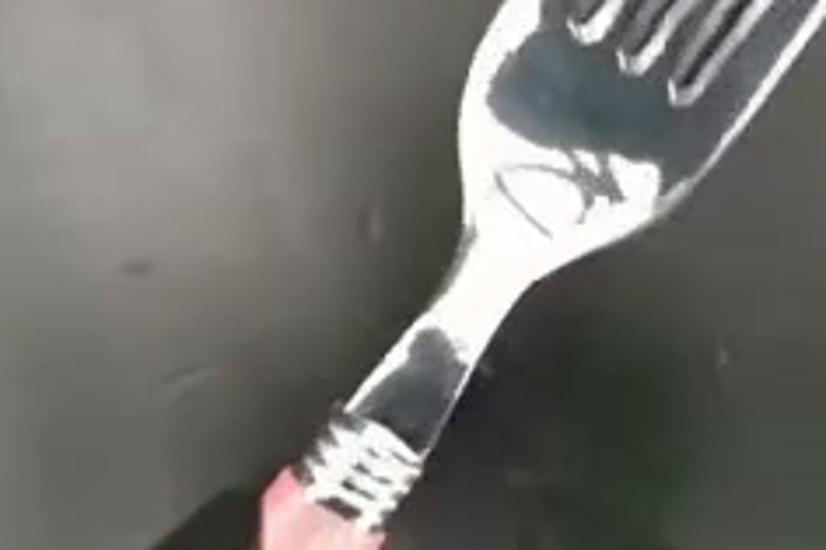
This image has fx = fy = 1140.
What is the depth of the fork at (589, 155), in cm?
12.3
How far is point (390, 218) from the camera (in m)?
0.128
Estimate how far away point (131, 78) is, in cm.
12.9
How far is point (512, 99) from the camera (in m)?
0.121
